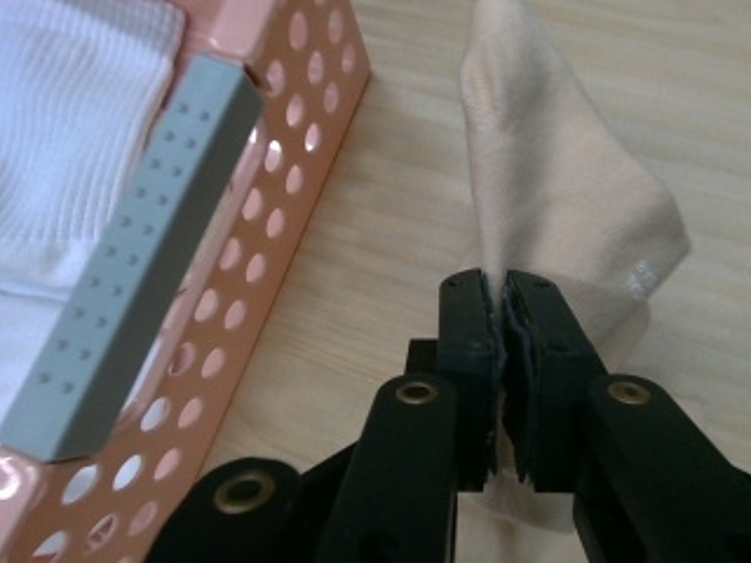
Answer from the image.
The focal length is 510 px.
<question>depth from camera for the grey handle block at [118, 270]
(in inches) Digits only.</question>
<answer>3.5</answer>
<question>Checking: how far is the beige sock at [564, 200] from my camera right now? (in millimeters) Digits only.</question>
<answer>131</answer>
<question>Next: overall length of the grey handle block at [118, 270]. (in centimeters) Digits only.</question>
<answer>7.7</answer>
